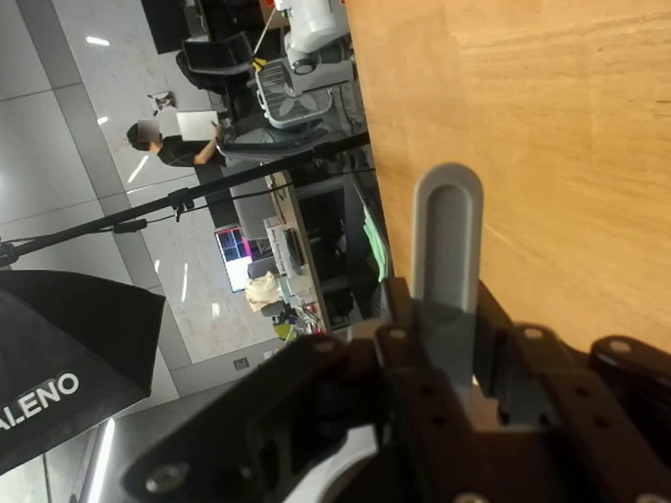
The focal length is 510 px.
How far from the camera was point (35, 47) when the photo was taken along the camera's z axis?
14.891ft

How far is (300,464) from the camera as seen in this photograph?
112mm

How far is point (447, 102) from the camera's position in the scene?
0.45 m

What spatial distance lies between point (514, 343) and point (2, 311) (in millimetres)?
954

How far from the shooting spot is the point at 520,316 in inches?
16.95

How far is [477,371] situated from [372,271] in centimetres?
256.7

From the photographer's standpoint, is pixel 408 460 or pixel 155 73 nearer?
pixel 408 460

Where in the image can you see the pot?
[337,464]

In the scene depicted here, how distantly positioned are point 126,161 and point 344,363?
5.42 meters

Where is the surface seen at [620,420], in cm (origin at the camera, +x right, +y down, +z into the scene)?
(5.0, 3.0, 8.9)

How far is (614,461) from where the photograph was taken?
7.7 cm

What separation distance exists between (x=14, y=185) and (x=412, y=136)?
17.009 feet

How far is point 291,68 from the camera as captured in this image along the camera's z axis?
81.39 inches

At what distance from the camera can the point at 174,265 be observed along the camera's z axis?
5567 millimetres

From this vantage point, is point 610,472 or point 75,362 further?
point 75,362

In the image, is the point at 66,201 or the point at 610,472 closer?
the point at 610,472

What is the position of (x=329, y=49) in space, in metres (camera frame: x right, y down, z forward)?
(-0.024, -0.846, 2.148)

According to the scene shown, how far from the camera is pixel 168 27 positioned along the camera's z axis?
498.1 cm
